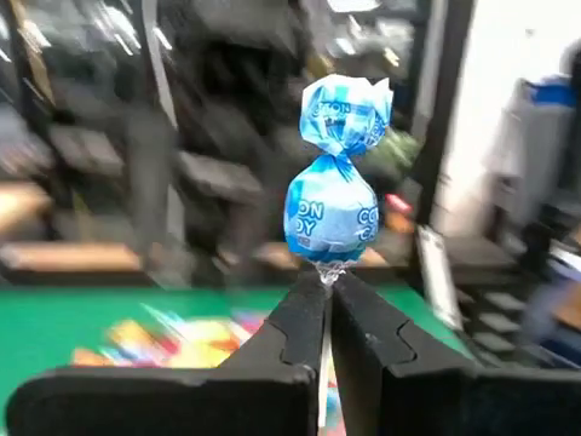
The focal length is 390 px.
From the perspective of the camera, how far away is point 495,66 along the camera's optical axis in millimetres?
3175

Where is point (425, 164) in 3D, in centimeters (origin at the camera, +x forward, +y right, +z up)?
(62.1, 21.0, 8.4)

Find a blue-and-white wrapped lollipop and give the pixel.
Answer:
(333, 182)

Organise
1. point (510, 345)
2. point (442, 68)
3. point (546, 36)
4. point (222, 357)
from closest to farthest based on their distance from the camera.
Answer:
point (222, 357) → point (442, 68) → point (510, 345) → point (546, 36)

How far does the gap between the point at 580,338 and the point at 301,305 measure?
1252mm

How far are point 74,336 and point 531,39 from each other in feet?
12.127

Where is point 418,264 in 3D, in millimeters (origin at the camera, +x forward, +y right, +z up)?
(679, 218, -80)

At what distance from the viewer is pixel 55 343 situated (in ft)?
1.619

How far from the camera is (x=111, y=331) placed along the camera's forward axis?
52.5 centimetres

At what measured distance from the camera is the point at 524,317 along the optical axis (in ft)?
2.387

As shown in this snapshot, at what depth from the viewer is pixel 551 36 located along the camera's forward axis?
120.89 inches

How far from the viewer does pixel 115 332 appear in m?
0.512

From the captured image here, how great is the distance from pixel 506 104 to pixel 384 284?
3156mm

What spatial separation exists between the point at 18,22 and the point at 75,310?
2.813m

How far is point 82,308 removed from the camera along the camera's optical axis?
22.45 inches

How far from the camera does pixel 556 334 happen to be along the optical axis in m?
1.057

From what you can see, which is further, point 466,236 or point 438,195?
point 466,236

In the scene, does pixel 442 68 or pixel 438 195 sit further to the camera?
pixel 438 195
